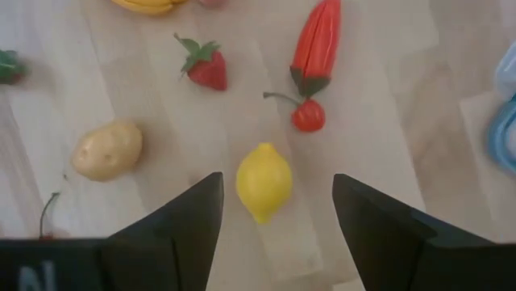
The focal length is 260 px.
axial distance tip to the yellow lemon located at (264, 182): 0.069m
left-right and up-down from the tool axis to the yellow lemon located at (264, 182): left by 0.006m / down by 0.035m
